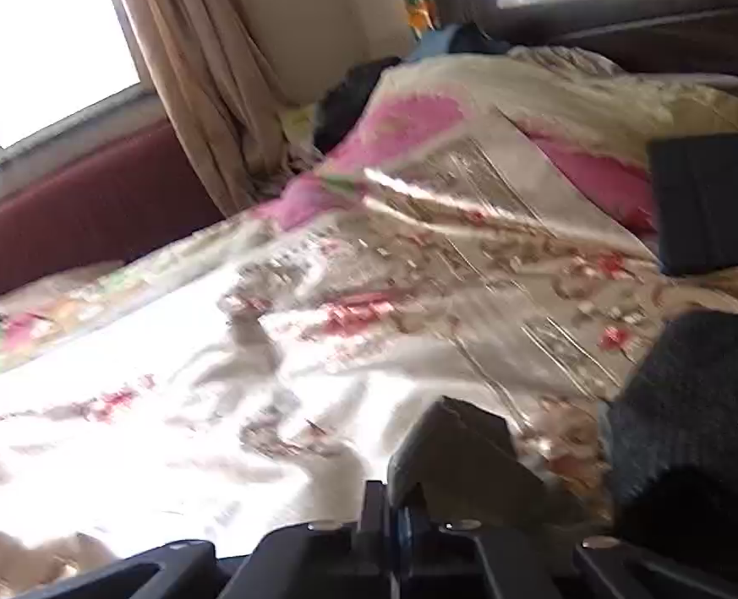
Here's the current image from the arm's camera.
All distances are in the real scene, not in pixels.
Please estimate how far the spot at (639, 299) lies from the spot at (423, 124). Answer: 0.48 meters
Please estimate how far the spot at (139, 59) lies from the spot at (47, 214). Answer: 0.68 meters
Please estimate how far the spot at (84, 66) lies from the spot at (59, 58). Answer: 0.11 meters
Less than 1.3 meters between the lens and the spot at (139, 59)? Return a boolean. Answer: false
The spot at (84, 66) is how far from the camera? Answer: 2.14 meters
